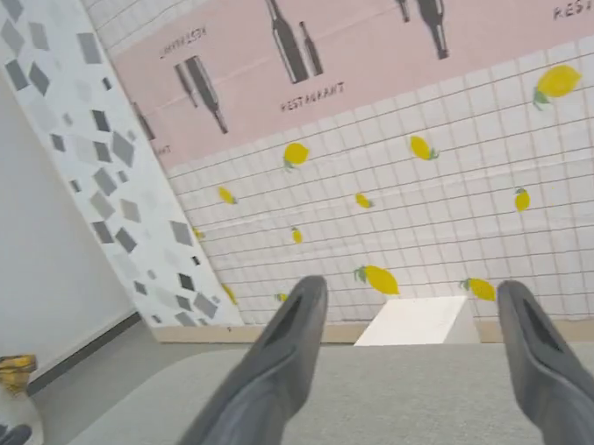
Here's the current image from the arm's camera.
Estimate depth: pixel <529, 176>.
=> Looks like 77.4 cm.
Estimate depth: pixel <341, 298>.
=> Looks like 119.5 cm.
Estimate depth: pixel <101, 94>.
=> Looks like 139.5 cm.
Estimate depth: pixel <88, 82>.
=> Looks like 141.0 cm.
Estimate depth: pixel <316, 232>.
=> Looks like 115.0 cm.
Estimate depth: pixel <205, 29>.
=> Looks like 108.3 cm.
